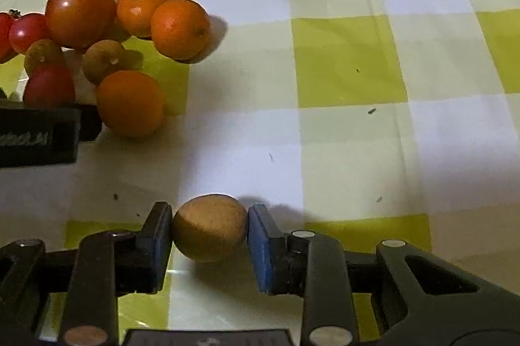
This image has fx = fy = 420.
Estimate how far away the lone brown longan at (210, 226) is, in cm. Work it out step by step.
True span ≈ 2.3 cm
Endpoints: (210, 194), (210, 261)
Span in the image = 261 - 194 = 67 px
Distance = focal length * true span / span in the image = 420 * 2.3 / 67 = 14.4 cm
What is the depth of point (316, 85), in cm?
20.5
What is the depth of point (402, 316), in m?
0.063
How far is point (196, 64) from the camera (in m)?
0.226
